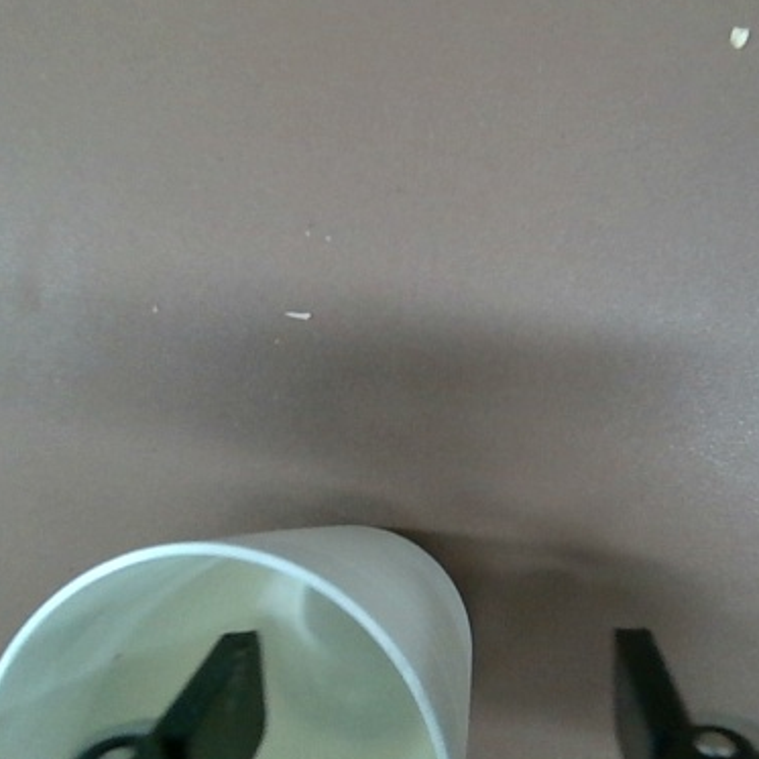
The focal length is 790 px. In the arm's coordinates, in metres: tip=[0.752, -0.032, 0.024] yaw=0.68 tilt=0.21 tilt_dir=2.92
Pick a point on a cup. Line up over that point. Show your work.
Cup: at (399, 660)
Where the gripper would land: (447, 640)
Gap right in the picture ≈ 0.005 m (measured in the arm's xy plane; from this camera angle, the point appears left of the landing spot)
Gap up in the picture ≈ 0.015 m (measured in the arm's xy plane; from this camera angle, the point appears below the landing spot)
Picture right, in the arm's axes = (cos(yaw), sin(yaw)) = (cos(0.68), sin(0.68)) = (0.778, 0.629)
Picture up, in the arm's axes = (-sin(yaw), cos(yaw)) = (-0.629, 0.778)
Move = gap right * picture right + gap up * picture up = 0.005 * (0.778, 0.629) + 0.015 * (-0.629, 0.778) = (-0.006, 0.015) m
New position = tip + move = (0.752, -0.032) + (-0.006, 0.015) = (0.746, -0.017) m
Distance to move = sqrt((-0.006)^2 + 0.015^2) = 0.016 m
Lined up before the move (within 0.02 m)? 0.016 < 0.02, so yes
